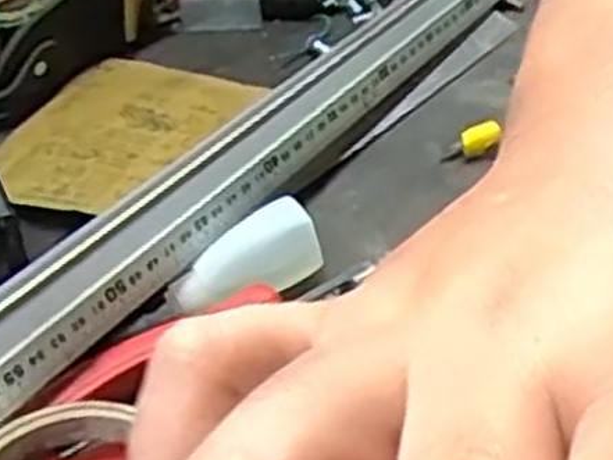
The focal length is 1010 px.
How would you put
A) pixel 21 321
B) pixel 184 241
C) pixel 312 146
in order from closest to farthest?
pixel 21 321, pixel 184 241, pixel 312 146

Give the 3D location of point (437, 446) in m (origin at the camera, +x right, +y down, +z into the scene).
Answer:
(0.017, 0.029, 0.132)

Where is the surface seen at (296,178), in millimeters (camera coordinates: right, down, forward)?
(-4, -23, 451)

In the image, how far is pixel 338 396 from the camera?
14.1 centimetres

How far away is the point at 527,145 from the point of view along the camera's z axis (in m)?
0.205

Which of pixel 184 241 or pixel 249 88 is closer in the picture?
pixel 184 241

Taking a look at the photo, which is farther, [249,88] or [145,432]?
[249,88]

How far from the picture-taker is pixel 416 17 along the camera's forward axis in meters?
0.530

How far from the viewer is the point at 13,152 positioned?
50.0 cm

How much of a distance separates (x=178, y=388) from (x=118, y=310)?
0.706ft

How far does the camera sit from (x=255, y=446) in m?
0.133

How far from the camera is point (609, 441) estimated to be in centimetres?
12.8

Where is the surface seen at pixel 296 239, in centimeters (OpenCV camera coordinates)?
(-0.4, 0.4, 40.2)

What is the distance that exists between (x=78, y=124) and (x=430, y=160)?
6.92 inches

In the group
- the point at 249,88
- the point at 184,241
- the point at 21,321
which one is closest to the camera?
the point at 21,321

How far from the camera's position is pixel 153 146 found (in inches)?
19.51

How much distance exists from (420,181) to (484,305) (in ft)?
1.082

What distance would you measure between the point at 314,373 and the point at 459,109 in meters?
0.400

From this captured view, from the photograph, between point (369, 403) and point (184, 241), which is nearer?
point (369, 403)

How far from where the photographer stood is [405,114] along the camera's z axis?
518mm

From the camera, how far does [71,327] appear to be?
0.352 metres

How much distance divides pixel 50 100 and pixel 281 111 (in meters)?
0.162

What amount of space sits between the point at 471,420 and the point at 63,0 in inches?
17.79
